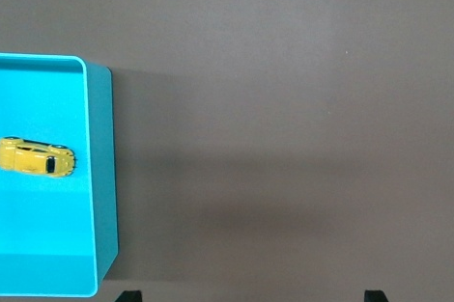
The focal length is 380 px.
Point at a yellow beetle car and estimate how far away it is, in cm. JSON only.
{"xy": [34, 157], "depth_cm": 52.1}
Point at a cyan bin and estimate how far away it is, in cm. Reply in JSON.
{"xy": [102, 171], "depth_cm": 52.0}
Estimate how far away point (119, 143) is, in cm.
56.9
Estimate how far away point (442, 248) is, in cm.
62.5
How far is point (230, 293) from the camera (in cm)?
62.9
